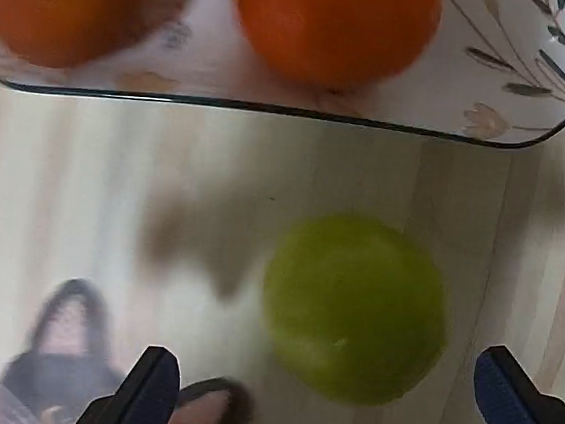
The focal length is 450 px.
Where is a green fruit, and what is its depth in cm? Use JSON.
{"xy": [351, 292], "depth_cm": 11.7}
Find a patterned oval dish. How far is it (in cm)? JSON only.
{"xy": [517, 55], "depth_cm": 15.9}
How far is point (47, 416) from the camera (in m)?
0.147
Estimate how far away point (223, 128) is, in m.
0.152
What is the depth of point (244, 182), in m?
0.155
